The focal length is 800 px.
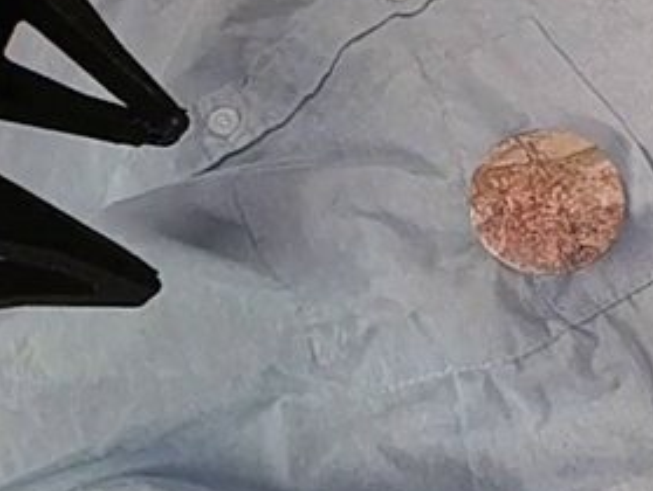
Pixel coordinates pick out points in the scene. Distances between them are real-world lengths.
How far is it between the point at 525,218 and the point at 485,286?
0.87 inches

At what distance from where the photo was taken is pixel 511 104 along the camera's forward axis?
0.838 feet

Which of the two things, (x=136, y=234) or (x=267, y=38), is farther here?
(x=267, y=38)

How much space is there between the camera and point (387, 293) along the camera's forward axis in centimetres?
23.3

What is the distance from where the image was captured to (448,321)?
22.1 cm

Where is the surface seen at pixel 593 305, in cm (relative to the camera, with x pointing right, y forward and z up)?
(7.6, 21.9, -1.6)

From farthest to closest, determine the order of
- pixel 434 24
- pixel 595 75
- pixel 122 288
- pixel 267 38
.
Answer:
pixel 267 38 → pixel 434 24 → pixel 595 75 → pixel 122 288

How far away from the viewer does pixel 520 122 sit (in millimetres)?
250

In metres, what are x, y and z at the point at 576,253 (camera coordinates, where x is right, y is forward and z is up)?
(0.068, 0.213, -0.001)

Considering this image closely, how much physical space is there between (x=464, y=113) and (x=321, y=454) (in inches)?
4.64

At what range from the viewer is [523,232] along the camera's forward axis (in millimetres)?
217

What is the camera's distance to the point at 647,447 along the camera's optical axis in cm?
19.9

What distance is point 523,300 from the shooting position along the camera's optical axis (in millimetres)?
217

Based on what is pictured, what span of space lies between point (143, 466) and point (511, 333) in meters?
0.130

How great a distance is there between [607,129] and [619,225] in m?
0.037

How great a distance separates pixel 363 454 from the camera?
228 millimetres

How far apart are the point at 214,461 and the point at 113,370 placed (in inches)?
2.05

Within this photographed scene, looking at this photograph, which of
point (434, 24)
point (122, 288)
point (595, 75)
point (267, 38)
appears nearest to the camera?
point (122, 288)

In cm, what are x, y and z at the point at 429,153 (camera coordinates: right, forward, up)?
(3.3, 25.5, 3.0)

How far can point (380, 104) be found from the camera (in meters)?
0.278

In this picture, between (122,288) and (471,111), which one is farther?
(471,111)

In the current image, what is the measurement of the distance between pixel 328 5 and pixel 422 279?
0.136 meters

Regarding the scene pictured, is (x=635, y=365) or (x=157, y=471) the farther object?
(x=157, y=471)
